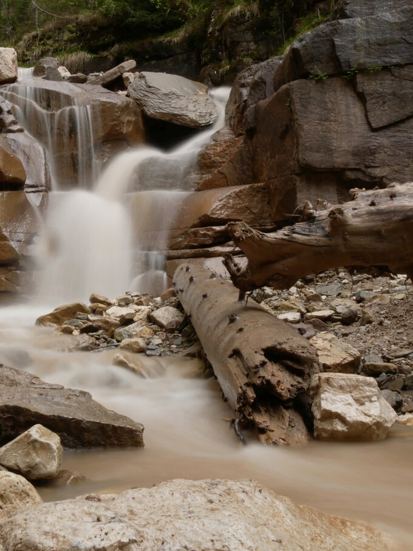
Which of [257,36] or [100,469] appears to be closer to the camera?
[100,469]

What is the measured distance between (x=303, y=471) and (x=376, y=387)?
27.4 inches

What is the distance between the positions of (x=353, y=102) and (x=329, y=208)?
4.62 metres

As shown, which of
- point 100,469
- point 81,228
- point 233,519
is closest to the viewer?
point 233,519

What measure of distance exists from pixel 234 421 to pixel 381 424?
0.77 m

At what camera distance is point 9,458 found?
6.86ft

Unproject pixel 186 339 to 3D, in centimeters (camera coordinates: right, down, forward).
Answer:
(-21, 68, 535)

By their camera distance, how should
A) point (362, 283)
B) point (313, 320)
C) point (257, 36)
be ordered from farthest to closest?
point (257, 36), point (362, 283), point (313, 320)

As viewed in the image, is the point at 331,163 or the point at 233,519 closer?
the point at 233,519

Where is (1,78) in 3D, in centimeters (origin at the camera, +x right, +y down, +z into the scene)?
(-519, -500, 1274)

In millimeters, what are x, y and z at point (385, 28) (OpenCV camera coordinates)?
(2560, -3529, 7203)

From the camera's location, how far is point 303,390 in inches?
107

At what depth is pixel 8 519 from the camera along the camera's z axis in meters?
1.29

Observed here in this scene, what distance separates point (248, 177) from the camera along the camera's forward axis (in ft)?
30.8

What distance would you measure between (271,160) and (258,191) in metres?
0.55

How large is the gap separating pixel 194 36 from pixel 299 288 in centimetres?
1386

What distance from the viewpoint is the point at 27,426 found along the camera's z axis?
2523mm

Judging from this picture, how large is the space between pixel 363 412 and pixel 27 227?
7.22 m

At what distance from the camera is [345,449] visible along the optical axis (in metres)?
2.49

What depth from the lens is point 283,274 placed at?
137 inches

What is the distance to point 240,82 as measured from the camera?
1040 centimetres

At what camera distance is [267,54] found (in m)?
14.3

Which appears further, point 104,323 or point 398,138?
point 398,138
